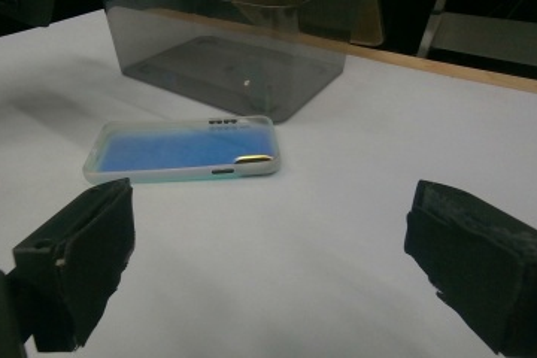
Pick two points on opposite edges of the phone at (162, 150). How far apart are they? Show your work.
Actual span ≈ 15.3 cm
Edge pixels: (90, 154), (276, 145)
Apparent span = √((276 - 90)² + (154 - 145)²) = 186 px
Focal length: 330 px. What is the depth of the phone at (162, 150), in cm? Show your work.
Distance = focal length × actual span / apparent span = 330 × 15.3 / 186 = 27.1 cm
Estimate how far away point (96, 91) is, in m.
0.353
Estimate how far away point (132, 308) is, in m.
0.167
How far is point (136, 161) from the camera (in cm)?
25.7
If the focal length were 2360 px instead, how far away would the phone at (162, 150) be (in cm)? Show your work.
Distance = focal length × actual span / apparent span = 2360 × 15.3 / 186 = 194.1 cm
